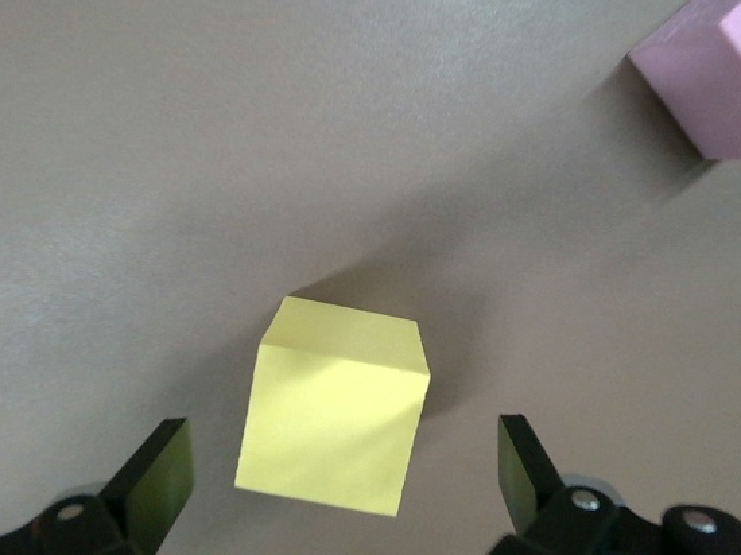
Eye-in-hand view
Wiping the photo from its right edge toward its left edge, which gets reached sooner, the pink block at (x=726, y=62) or the yellow block at (x=341, y=376)?
A: the yellow block B: the pink block
Answer: B
With the camera looking straight north, which compass direction, west or east, leads from the yellow block at (x=341, y=376) toward the pink block at (x=726, y=62)?
A: west B: east
Answer: B
